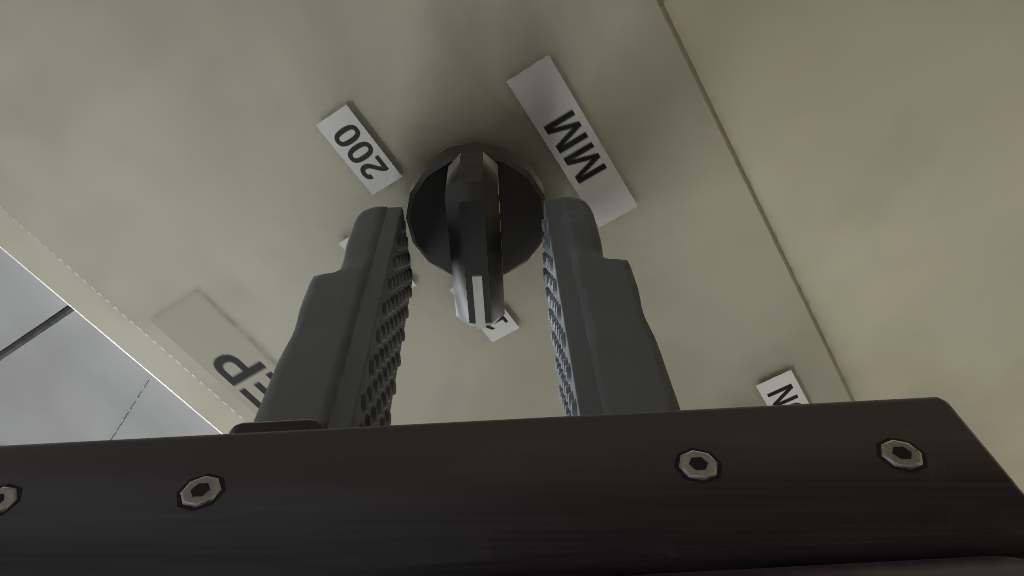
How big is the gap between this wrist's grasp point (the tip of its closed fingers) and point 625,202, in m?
0.04

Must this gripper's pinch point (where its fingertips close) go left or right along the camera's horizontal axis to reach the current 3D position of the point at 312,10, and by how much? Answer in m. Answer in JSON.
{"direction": "left", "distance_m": 0.034}

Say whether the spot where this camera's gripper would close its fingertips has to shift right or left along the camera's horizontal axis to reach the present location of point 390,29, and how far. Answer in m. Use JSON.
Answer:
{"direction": "left", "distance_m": 0.018}

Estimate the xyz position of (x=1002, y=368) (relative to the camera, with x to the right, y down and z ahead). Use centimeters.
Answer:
(14.9, 2.4, 21.2)

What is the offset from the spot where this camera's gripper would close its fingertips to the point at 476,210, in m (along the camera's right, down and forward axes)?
(0.001, -0.005, -0.021)

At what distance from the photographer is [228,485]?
0.234ft

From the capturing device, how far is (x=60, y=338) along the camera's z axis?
3.13 m

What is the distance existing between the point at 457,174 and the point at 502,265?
24 mm

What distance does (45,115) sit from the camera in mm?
160

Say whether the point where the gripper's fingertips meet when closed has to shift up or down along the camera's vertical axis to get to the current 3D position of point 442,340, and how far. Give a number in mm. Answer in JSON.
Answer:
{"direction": "down", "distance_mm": 26}

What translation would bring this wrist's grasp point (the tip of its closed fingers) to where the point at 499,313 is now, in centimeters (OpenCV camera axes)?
(0.6, 1.7, -0.6)

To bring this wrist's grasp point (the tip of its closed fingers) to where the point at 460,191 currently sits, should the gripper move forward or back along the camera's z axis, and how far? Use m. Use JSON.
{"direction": "back", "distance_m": 0.022}

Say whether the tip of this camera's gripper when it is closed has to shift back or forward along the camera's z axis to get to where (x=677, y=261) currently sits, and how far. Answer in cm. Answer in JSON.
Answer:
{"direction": "forward", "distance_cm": 2.3}

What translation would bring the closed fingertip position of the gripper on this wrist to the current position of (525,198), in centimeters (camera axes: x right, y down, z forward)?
(1.2, -1.0, 0.1)

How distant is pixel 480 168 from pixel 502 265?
23mm

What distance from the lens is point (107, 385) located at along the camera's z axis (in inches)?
127.17

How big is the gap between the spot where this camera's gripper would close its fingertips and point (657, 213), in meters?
0.05

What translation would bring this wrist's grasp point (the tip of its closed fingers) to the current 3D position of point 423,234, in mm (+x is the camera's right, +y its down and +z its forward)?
(-13, -2, 5)

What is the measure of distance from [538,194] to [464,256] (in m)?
0.03

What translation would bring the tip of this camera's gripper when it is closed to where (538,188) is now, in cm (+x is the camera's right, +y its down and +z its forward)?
(1.5, -1.2, 0.0)
